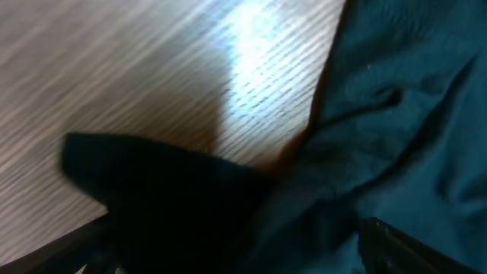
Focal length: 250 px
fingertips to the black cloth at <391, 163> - 4.7 in
